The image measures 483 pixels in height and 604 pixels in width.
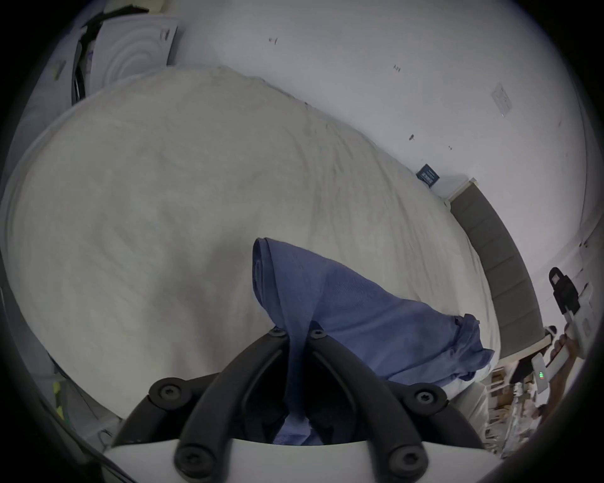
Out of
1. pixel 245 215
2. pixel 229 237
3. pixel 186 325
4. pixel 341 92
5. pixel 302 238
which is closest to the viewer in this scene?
pixel 186 325

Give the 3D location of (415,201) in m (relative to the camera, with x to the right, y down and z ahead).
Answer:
(0.439, -0.162, 0.598)

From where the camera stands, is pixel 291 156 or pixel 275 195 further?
pixel 291 156

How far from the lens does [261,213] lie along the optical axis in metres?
0.231

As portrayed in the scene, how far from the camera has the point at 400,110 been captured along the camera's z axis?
74.3 centimetres

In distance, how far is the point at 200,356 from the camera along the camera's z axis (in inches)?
4.77

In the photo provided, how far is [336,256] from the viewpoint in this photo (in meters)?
0.257

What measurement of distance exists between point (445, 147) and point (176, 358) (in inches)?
57.81

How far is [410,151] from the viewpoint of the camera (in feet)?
3.032

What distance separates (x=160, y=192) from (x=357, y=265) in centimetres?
29.7

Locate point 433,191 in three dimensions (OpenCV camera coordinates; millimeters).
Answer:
(1002, -388, 1095)

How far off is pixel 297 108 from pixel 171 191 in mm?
615

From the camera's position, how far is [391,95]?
0.686 metres

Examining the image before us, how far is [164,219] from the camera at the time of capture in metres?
0.161

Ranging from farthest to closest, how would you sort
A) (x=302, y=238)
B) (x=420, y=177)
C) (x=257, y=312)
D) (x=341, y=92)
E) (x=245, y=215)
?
1. (x=420, y=177)
2. (x=341, y=92)
3. (x=302, y=238)
4. (x=245, y=215)
5. (x=257, y=312)

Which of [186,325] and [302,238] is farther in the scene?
[302,238]

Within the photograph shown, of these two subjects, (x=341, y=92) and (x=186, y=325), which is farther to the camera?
(x=341, y=92)

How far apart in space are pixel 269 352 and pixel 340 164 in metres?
0.441

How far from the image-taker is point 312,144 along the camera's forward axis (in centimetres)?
41.2

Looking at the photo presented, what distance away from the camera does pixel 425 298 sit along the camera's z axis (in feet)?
1.070

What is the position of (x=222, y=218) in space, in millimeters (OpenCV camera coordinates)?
(-95, -29, 200)

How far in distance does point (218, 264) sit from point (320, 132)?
1.708 ft

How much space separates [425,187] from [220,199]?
1.171 meters
